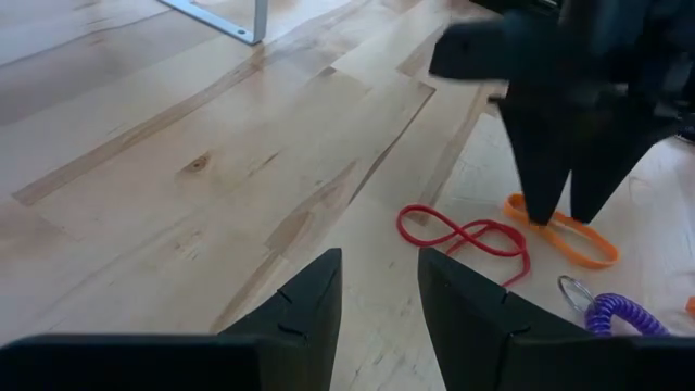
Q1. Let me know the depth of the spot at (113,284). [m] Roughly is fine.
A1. Approximately 0.15 m.

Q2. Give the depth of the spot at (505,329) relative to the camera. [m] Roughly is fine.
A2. The camera is 0.06 m from the spot at (505,329).

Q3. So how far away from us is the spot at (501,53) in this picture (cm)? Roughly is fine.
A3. I'd say 14 cm.

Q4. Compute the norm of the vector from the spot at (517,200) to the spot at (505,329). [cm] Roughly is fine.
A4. Roughly 20 cm in a straight line.

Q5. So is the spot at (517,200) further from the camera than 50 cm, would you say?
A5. No

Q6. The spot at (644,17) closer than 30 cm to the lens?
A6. Yes

